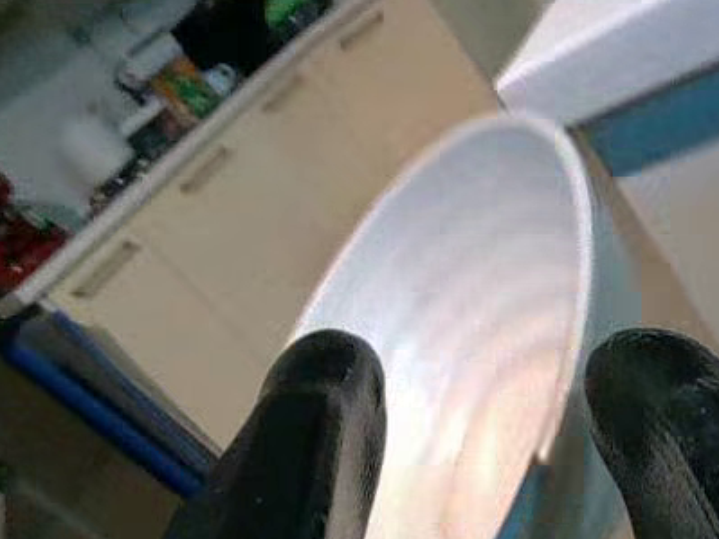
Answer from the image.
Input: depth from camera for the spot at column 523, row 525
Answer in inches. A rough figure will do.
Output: 4 inches.
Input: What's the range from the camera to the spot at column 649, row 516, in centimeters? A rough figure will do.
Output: 8 centimeters.
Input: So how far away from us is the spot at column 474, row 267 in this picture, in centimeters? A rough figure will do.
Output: 23 centimeters.
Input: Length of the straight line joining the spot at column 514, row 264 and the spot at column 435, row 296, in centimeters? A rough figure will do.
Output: 3 centimeters.
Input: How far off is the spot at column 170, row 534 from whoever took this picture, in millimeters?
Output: 66 millimeters.
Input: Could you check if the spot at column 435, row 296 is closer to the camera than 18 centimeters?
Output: No.
